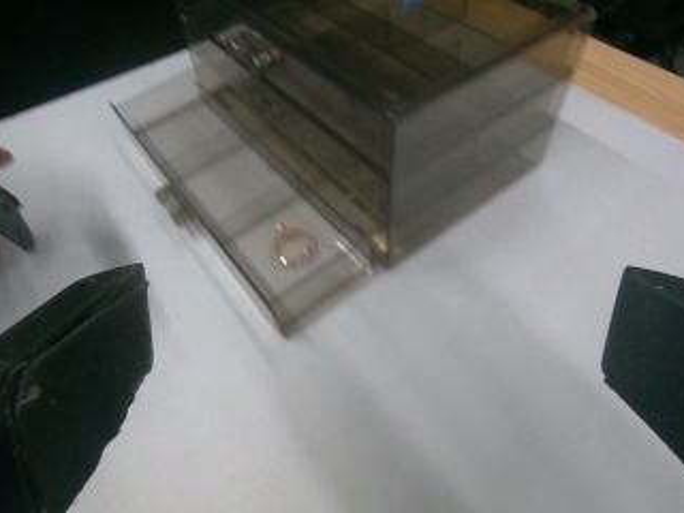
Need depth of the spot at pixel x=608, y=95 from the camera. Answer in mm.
381 millimeters
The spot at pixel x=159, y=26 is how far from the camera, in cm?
45.6 centimeters
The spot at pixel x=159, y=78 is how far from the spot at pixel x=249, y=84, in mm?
165 millimeters
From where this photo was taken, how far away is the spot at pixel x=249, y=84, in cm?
28.6 centimeters
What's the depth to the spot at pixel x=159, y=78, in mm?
403 millimeters
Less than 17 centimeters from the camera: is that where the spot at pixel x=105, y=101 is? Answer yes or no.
no
